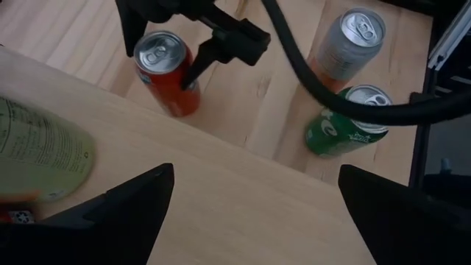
Question: Which side of the green can at <337, 135> would you tap to send it away from the middle of the picture, right or left?
Answer: left

Question: If the robot exchanged the positions of the green can at <337, 135> and the red can at <163, 52>, would the green can at <337, 135> appear on the right or left of the red can at <163, 52>?
Answer: left

Question: Where should a highlight box go to cover the red can at <163, 52>, right or left?
Answer: left

